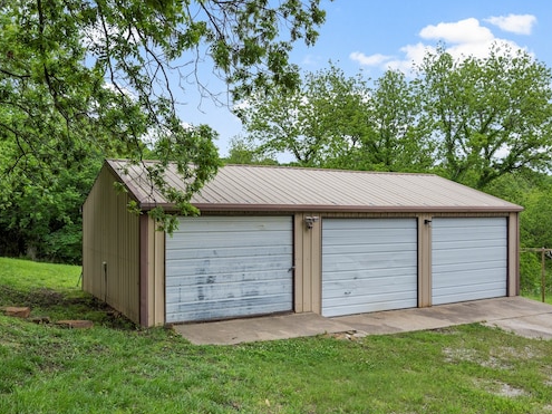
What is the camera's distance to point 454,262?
35.1 ft

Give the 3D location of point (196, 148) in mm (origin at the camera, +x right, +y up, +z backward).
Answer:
(-1025, 747, -6142)

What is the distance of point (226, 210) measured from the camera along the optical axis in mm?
7988

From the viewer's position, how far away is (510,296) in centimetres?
1163

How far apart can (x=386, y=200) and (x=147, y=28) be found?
6286 millimetres

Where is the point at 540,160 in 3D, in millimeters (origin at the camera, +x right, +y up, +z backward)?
(12476, 2200, -22930)

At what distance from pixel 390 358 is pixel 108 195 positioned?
5872 mm

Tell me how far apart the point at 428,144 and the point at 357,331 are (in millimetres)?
18967

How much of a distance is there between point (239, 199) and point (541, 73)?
20.7m

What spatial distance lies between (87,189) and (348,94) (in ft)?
48.9

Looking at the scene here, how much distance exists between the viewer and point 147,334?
6824 mm

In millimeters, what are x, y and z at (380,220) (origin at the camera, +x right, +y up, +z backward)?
(2135, -277, -9775)

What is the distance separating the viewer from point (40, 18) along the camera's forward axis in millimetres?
6158

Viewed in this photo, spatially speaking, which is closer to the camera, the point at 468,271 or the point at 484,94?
the point at 468,271

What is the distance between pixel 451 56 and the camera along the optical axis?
995 inches

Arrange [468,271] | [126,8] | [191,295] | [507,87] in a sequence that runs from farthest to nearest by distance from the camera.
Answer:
[507,87] > [468,271] > [191,295] > [126,8]

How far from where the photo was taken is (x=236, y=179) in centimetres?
965

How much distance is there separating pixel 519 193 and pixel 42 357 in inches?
998

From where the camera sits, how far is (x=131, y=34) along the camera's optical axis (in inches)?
225

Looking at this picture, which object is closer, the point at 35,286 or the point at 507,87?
the point at 35,286

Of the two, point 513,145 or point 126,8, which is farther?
point 513,145

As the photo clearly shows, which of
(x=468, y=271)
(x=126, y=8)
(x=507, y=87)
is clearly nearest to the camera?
(x=126, y=8)

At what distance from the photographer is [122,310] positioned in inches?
325
